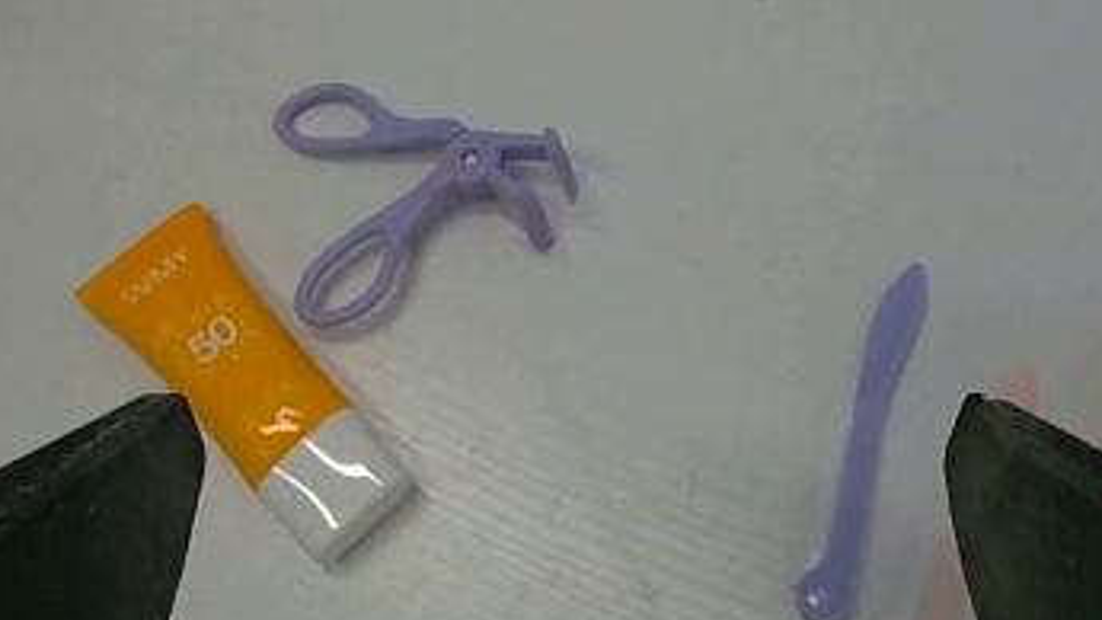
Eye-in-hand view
[request] Sliding the tube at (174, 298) straight sideways out of the frame, which way is the longer trip, right or left?
Options: left | right
[reply] right
[request] Which side edge of the image is the tube close to, left or right?
Options: left | right
[reply] left
[request] When handing tools across in bottom-to-top image order, which of the smooth white cap at (336, 484) or the tube passes over last?
Options: the tube | the smooth white cap
[reply] the tube
